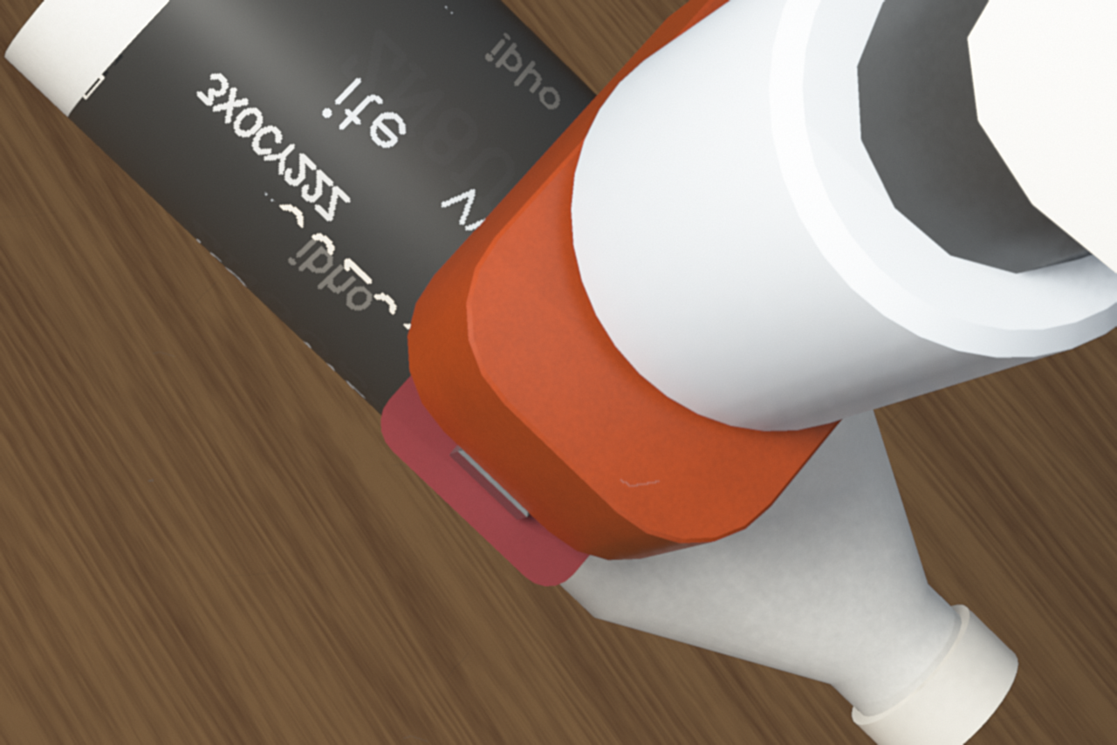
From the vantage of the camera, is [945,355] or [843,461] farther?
[843,461]

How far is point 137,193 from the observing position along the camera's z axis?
5.235ft

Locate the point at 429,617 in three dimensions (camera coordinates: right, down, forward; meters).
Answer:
(-0.067, 0.127, 1.445)

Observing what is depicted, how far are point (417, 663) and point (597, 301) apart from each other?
1041 millimetres

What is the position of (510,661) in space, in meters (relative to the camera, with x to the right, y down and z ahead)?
(-0.025, 0.149, 1.430)

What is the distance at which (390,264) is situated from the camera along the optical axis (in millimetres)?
469

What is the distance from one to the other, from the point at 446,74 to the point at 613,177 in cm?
8.4

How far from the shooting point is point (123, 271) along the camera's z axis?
1.57 meters

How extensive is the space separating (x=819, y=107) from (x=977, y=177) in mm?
26

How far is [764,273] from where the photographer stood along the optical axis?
0.36 m

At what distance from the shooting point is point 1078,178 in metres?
0.28

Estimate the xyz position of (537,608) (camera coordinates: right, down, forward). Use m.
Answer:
(-0.011, 0.123, 1.447)

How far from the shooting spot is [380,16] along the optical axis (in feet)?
1.53

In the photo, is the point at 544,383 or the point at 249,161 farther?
the point at 249,161

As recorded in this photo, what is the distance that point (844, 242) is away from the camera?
1.112ft

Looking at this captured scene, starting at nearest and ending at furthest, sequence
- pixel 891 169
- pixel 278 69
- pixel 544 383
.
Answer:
pixel 891 169
pixel 544 383
pixel 278 69

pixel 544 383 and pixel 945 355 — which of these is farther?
pixel 544 383

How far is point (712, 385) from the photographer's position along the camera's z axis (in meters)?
0.40

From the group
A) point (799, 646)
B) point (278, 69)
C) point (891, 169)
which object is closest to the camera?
point (891, 169)

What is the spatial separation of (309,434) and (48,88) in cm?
103.0

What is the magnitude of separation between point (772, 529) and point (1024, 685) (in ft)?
3.17

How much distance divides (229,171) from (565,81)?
0.203ft

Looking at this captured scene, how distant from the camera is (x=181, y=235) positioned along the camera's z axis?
5.181 ft
